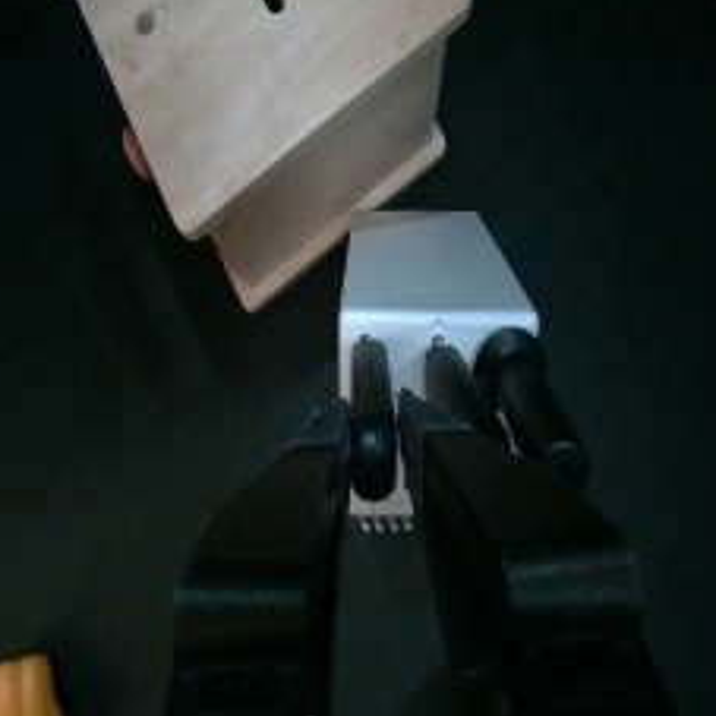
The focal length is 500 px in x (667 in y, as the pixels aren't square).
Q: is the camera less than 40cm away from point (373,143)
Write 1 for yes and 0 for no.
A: 1
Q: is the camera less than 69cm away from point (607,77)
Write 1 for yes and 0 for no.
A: 1
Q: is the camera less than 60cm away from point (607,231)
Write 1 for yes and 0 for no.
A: 1
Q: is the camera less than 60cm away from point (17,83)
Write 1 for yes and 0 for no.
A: 1
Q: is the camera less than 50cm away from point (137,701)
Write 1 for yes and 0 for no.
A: 1
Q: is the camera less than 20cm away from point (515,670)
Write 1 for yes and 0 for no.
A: 1
